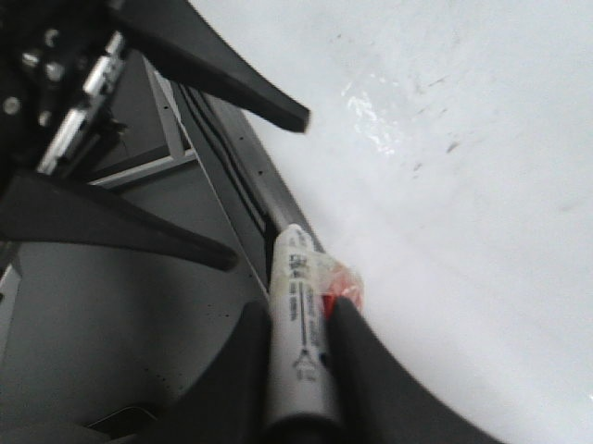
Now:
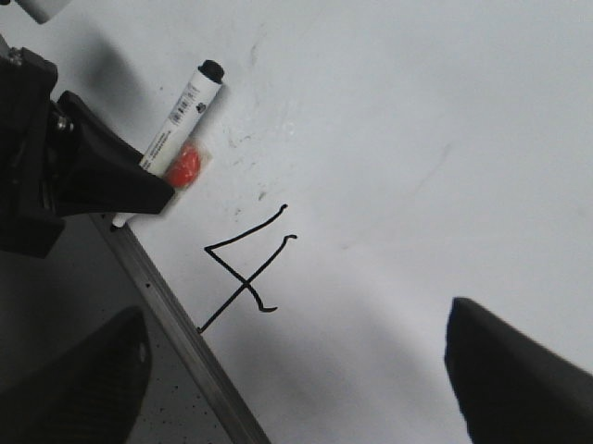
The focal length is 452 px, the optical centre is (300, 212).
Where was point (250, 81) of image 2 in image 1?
[449, 18]
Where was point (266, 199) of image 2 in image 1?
[457, 151]
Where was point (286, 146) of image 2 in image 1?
[491, 88]
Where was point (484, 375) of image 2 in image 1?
on the gripper
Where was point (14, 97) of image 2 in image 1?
moved
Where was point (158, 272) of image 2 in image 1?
[315, 232]
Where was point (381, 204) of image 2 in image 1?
out of view
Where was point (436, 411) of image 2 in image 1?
out of view
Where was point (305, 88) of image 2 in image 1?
[523, 19]
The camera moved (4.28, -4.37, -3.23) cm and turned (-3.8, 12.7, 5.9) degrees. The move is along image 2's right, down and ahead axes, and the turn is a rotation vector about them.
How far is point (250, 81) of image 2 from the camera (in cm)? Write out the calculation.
Match in image 1: (449, 18)
Lens distortion: small
With the camera's turn undone = (449, 18) rotated by (3.8, -12.7, -5.9) degrees = (325, -19)
Disparity in y = -19 - 81 = -100 px
Pixels from centre = -19 - 212 = -231 px
Depth = (focal length * move down - pixels from centre * move ahead) / disparity = (452 * (-4.37) - (-231) * (-3.23)) / (-100) = (-1975.24 - 746.13) / (-100) = -2721.37 / (-100) = 27.2 cm
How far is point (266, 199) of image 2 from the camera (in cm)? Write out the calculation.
Match in image 1: (457, 151)
Lens distortion: small
With the camera's turn undone = (457, 151) rotated by (3.8, -12.7, -5.9) degrees = (344, 114)
Disparity in y = 114 - 199 = -85 px
Pixels from centre = 114 - 212 = -98 px
Depth = (focal length * move down - pixels from centre * move ahead) / disparity = (452 * (-4.37) - (-98) * (-3.23)) / (-85) = (-1975.24 - 316.54) / (-85) = -2291.78 / (-85) = 27.0 cm
